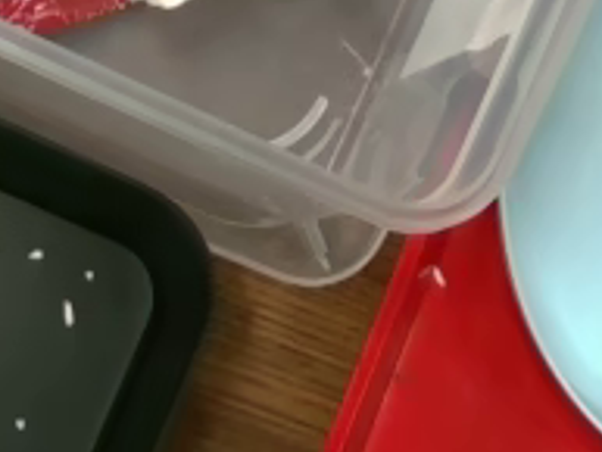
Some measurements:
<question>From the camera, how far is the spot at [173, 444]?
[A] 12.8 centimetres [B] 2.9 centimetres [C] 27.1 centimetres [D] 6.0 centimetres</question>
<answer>[C] 27.1 centimetres</answer>
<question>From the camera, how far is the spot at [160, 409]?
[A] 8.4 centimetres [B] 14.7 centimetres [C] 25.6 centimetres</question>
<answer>[C] 25.6 centimetres</answer>
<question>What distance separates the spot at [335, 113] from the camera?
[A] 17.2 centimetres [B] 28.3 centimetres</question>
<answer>[B] 28.3 centimetres</answer>
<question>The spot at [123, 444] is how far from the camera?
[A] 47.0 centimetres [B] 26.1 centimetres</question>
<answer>[B] 26.1 centimetres</answer>
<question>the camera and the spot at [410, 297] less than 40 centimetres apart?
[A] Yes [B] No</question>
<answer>[A] Yes</answer>
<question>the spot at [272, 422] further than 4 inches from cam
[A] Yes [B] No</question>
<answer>[A] Yes</answer>
